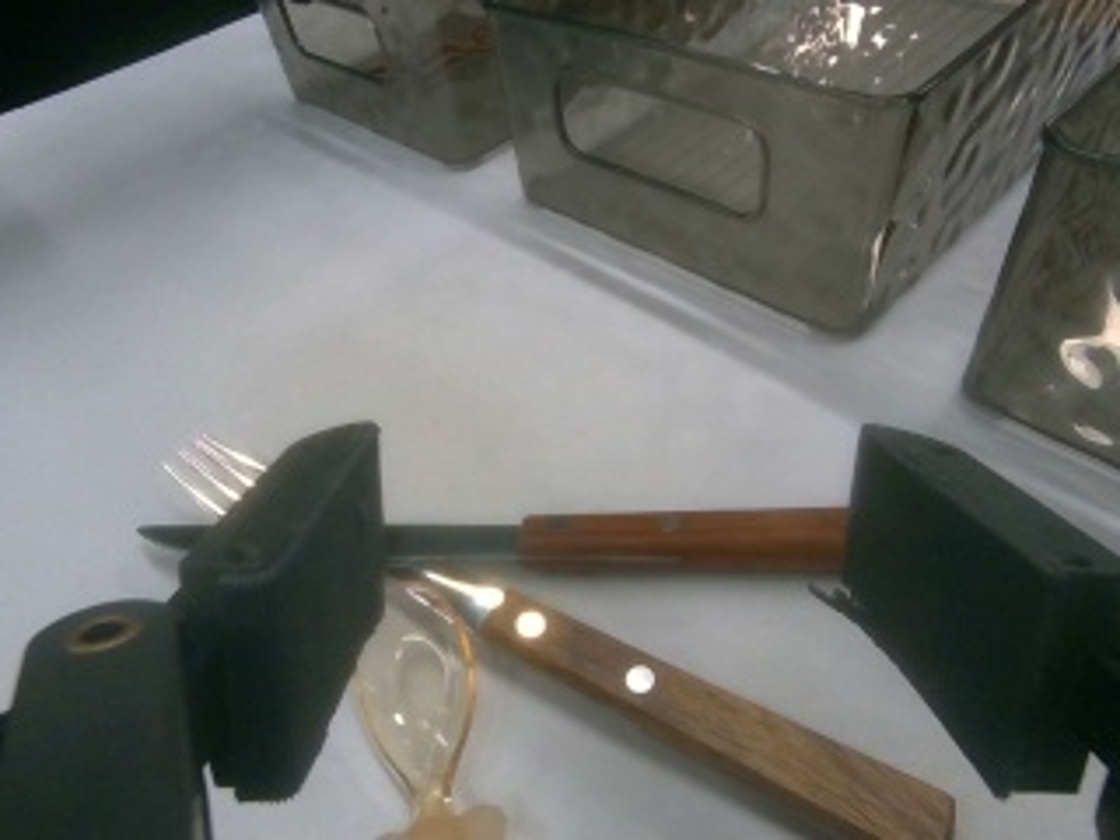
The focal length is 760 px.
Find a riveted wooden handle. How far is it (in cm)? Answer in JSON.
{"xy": [848, 792], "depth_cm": 14.1}
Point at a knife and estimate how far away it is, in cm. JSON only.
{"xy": [785, 537], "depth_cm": 17.7}
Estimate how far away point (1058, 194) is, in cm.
15.9
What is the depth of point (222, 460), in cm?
23.5
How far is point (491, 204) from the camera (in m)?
0.311
